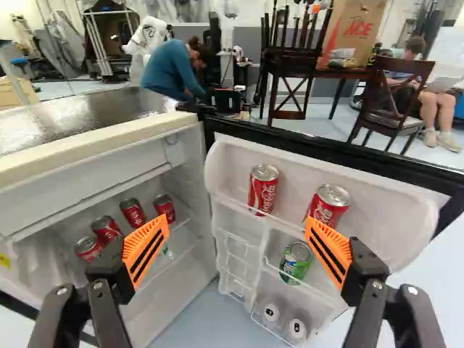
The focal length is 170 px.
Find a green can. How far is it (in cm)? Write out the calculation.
Pixel: (296, 261)
Edges: (283, 258), (308, 267)
Span in the image = √((308 - 283)² + (267 - 258)²) = 27 px
True span ≈ 5.8 cm
Depth = focal length × true span / span in the image = 170 × 5.8 / 27 = 36.5 cm
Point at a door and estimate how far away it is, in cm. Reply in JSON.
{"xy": [395, 239], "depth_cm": 26.4}
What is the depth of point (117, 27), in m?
3.737
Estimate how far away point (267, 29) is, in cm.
180.2
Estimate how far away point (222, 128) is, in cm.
36.4
